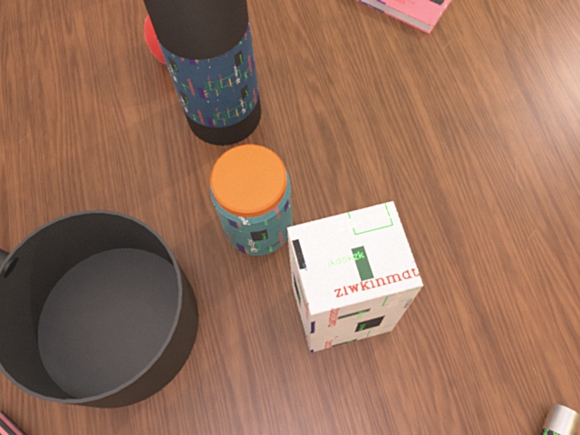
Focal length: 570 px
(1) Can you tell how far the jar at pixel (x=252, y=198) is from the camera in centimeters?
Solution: 50 cm
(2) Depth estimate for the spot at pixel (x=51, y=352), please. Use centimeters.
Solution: 57 cm
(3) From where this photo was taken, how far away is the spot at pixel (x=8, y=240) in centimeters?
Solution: 62 cm
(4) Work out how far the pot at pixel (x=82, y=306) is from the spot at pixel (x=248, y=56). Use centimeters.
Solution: 30 cm
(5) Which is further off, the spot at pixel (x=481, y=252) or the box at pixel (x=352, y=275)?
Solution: The spot at pixel (x=481, y=252)
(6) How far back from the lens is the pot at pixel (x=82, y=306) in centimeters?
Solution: 58 cm
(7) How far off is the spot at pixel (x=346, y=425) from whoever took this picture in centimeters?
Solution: 54 cm
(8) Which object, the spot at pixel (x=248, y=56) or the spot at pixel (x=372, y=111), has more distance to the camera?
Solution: The spot at pixel (x=372, y=111)
